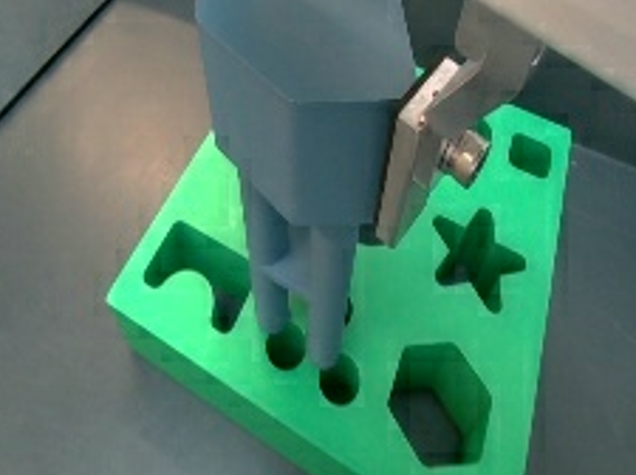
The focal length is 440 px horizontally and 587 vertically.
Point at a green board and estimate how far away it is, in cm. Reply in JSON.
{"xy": [422, 419], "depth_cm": 26.6}
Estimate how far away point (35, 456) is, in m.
0.261
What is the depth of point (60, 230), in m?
0.334
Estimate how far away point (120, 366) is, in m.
0.285
